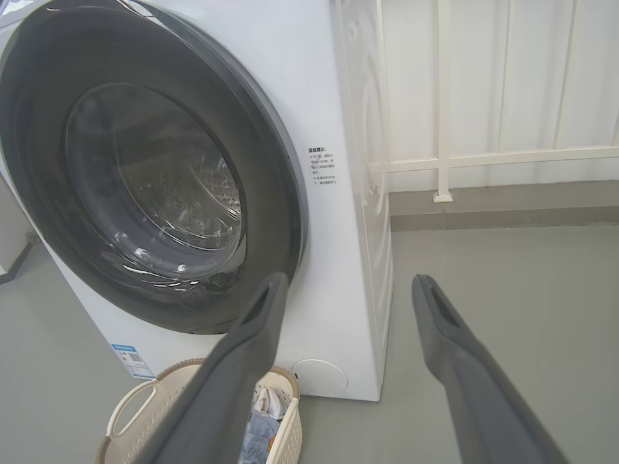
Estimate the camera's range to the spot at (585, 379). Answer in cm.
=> 54.4 centimetres.
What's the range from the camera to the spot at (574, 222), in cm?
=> 102.8 centimetres.
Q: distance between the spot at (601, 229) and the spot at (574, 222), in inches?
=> 3.3 inches.
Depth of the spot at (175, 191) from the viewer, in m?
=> 0.539 metres.
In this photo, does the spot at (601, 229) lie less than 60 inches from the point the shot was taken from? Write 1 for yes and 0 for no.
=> 1
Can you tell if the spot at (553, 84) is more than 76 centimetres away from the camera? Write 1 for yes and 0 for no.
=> 1
